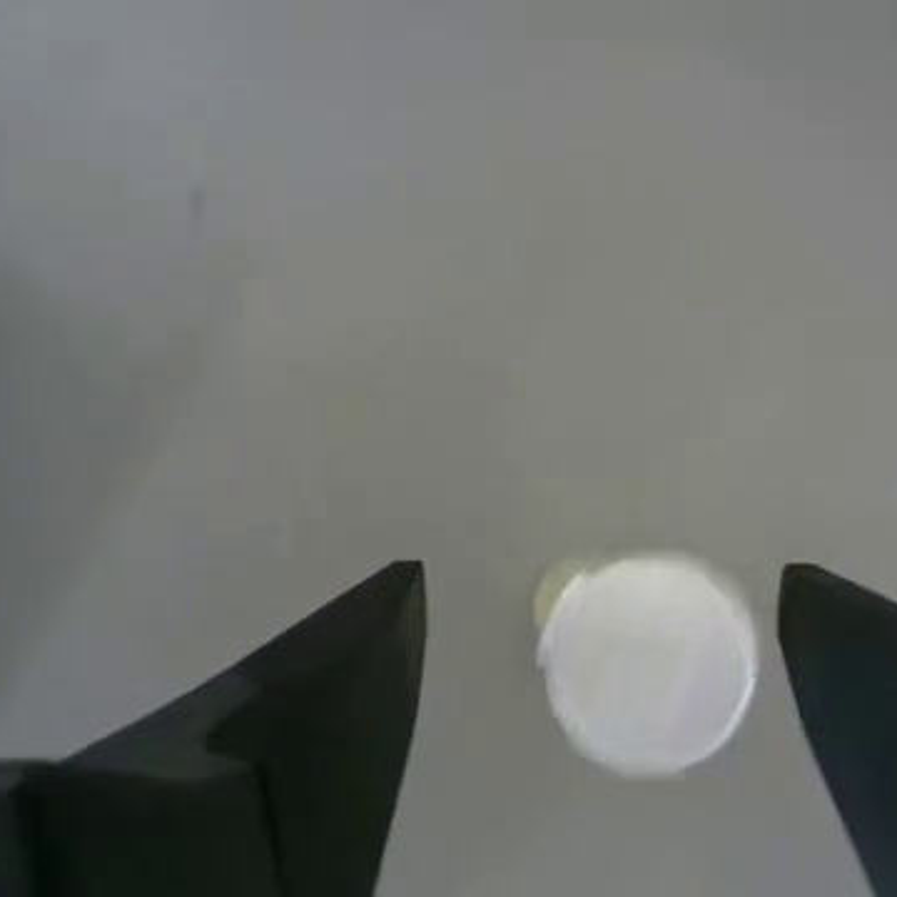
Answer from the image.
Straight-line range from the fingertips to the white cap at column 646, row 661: 1 cm.
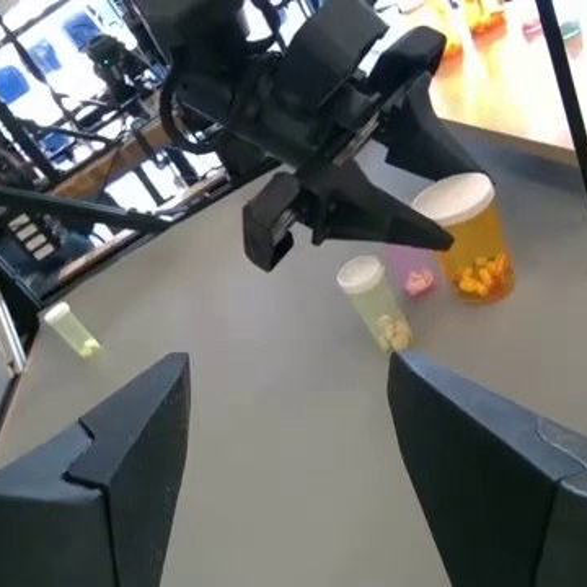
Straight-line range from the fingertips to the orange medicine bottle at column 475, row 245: 22 cm.
